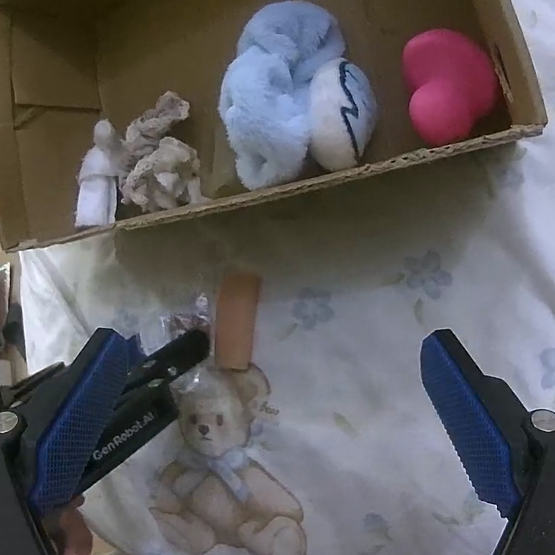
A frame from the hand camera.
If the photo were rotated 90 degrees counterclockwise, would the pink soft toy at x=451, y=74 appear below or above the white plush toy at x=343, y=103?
above

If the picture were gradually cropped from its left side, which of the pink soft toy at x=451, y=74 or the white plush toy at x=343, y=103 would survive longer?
the pink soft toy

